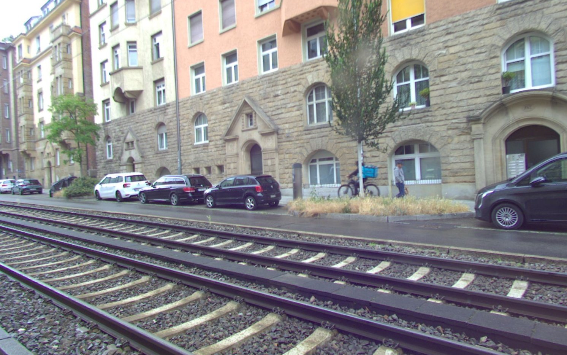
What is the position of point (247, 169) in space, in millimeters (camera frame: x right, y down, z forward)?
(-2161, -487, 22342)

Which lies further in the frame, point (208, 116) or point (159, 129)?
point (159, 129)

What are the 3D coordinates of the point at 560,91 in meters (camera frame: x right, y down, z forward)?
(8.85, -2.69, 12.35)

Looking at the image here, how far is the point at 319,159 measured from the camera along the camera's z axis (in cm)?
1947

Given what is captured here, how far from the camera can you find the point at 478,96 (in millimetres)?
14166

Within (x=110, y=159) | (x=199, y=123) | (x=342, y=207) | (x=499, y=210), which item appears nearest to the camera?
(x=499, y=210)

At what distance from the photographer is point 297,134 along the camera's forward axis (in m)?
19.5

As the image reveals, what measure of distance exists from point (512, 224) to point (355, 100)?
6327mm

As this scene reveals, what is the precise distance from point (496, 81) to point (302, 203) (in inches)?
321

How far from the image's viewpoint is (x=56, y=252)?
8.31 meters

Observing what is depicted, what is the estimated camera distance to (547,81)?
13.2 m

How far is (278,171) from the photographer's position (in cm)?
2034

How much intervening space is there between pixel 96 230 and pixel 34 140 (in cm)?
4212

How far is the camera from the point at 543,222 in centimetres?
913

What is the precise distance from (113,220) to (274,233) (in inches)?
273

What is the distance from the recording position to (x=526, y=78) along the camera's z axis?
13.5 metres

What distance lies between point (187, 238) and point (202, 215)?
491 cm

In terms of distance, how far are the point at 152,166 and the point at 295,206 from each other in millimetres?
17610

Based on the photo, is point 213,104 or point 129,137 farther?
point 129,137

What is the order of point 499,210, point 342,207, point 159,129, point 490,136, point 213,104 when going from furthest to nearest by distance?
point 159,129 > point 213,104 > point 490,136 > point 342,207 > point 499,210

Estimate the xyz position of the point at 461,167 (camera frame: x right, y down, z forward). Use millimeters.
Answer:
(6772, -346, 14618)

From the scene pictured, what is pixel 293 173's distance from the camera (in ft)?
54.9

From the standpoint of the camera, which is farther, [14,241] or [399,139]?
[399,139]
